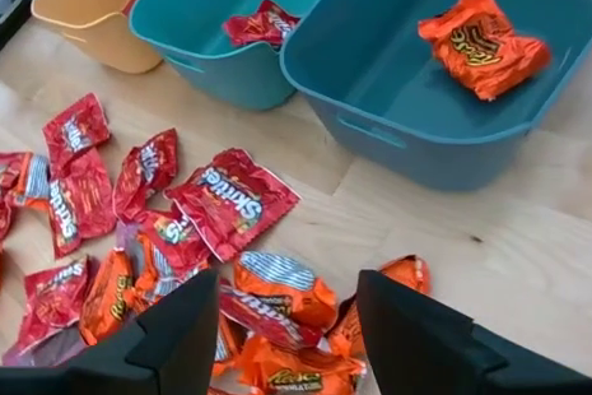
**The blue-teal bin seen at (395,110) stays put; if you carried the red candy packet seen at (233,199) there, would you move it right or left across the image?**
Right.

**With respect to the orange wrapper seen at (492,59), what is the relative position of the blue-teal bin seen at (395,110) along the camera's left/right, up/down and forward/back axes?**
Left 0.050 m, then down 0.025 m, then forward 0.032 m.

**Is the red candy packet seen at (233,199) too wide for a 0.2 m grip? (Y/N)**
N.

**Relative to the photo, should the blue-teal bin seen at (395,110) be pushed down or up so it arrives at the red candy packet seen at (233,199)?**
Down.

